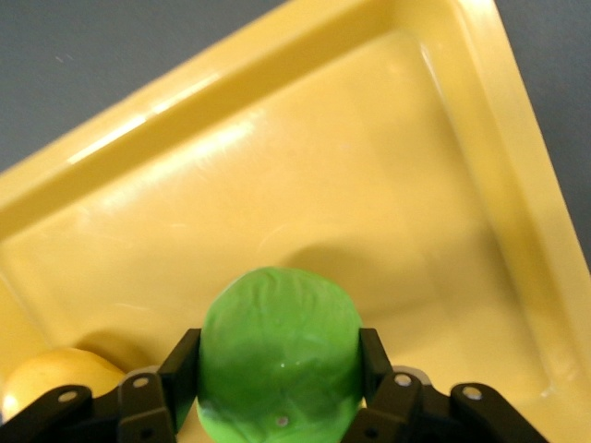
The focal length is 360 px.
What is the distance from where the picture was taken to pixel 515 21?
0.161 meters

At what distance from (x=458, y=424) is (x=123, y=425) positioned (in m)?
0.088

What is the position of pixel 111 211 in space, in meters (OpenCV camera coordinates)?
(-0.106, -0.006, 0.203)

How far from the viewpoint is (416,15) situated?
0.160 metres

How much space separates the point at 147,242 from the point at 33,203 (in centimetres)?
6.1

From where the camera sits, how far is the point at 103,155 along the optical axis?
174 mm

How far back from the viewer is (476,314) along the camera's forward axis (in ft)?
0.637

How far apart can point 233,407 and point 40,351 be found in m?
0.175

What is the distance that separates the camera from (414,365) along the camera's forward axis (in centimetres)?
20.6

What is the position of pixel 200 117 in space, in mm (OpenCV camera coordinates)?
(-48, -52, 176)

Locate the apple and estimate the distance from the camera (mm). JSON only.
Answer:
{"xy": [279, 358], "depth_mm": 123}

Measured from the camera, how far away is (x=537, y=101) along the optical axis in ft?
0.552

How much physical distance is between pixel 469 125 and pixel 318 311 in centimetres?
11.2

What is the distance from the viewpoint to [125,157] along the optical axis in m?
0.184

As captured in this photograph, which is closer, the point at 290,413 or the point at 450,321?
the point at 290,413

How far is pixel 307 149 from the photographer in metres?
0.183

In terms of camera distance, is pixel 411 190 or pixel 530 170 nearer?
pixel 530 170

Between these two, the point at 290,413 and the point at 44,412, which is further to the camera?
the point at 290,413
